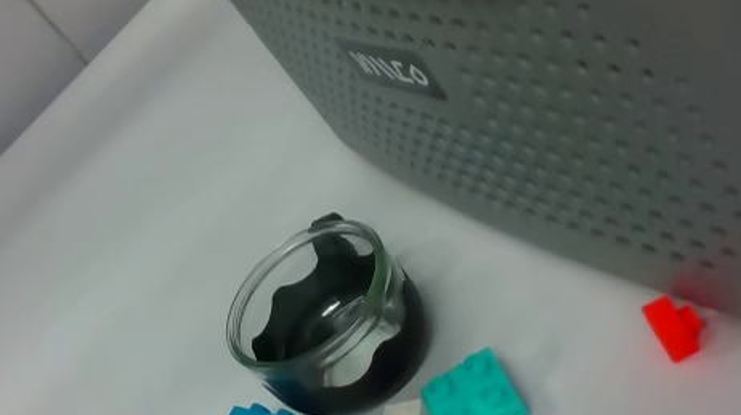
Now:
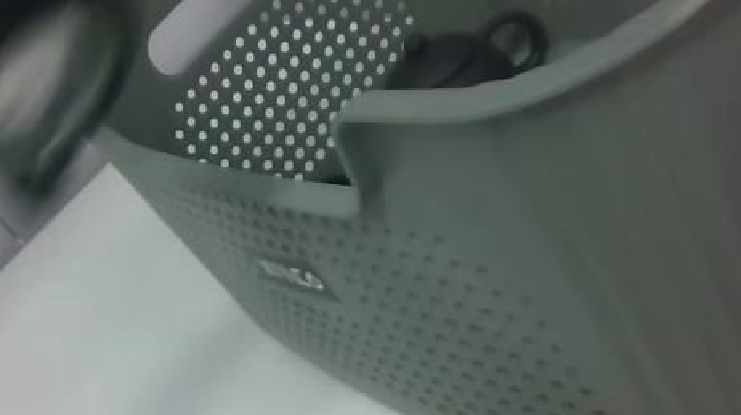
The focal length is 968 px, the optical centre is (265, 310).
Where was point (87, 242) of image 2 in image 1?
[155, 60]
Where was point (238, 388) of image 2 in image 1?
[317, 208]
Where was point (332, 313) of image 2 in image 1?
[435, 114]
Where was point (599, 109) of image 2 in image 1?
out of view
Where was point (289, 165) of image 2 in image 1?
out of view
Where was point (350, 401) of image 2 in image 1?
[439, 221]
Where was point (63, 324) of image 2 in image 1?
[132, 145]
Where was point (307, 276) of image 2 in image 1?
[410, 70]
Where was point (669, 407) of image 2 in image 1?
out of view
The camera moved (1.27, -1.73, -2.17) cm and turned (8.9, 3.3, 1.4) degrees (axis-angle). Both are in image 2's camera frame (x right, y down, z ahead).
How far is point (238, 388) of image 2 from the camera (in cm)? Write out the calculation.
Match in image 1: (317, 208)
Lens distortion: small
Corrected for the turn = (317, 208) rotated by (-8.9, -3.3, -1.4) degrees = (260, 358)
Disparity in y = 358 - 388 = -30 px
Pixels from centre = 358 - 310 = 48 px
Depth = (focal length × move down - pixels from centre × move ahead) / disparity = (968 × (-1.73) - 48 × (-2.17)) / (-30) = (-1674.64 - (-104.16)) / (-30) = -1570.48 / (-30) = 52.3 cm
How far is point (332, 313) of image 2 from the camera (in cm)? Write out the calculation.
Match in image 1: (435, 114)
Lens distortion: small
Corrected for the turn = (435, 114) rotated by (-8.9, -3.3, -1.4) degrees = (372, 265)
Disparity in y = 265 - 313 = -48 px
Pixels from centre = 265 - 310 = -45 px
Depth = (focal length × move down - pixels from centre × move ahead) / disparity = (968 × (-1.73) - (-45) × (-2.17)) / (-48) = (-1674.64 - 97.65) / (-48) = -1772.29 / (-48) = 36.9 cm
